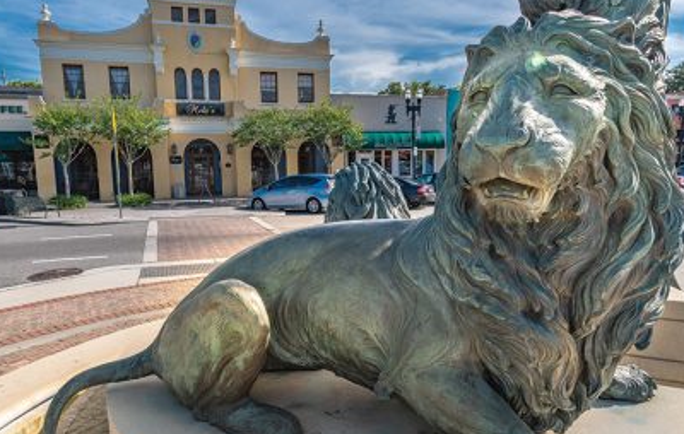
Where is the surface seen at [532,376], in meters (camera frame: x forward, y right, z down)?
(1.59, 0.61, 0.51)

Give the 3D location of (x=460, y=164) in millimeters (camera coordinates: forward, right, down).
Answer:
(1282, 303, -132)

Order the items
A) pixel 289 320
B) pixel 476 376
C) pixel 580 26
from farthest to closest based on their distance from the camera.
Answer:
pixel 289 320 → pixel 476 376 → pixel 580 26

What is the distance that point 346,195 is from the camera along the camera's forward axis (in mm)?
3373

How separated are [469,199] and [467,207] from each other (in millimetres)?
27

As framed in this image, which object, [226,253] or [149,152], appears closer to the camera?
[226,253]

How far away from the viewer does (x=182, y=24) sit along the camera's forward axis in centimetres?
2634

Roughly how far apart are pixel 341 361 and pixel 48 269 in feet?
29.1

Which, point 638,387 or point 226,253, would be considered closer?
point 638,387

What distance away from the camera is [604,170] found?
4.65 ft

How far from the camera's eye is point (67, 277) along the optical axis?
26.6ft

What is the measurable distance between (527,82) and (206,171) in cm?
2792

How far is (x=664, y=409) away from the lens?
2.27 m

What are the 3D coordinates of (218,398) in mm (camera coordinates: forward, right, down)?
(2101, -488, 728)

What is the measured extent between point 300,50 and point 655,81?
28091 millimetres

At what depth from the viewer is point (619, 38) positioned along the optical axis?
140 cm

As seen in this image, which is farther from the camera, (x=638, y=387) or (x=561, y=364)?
(x=638, y=387)

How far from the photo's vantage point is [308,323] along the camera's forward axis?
202 centimetres

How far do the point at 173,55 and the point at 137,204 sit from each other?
816 centimetres

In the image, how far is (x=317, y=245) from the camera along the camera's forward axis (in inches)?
81.9

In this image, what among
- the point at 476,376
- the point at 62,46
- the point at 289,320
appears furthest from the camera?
the point at 62,46

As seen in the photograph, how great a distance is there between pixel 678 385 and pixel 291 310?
7.27ft

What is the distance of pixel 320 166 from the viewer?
29314mm
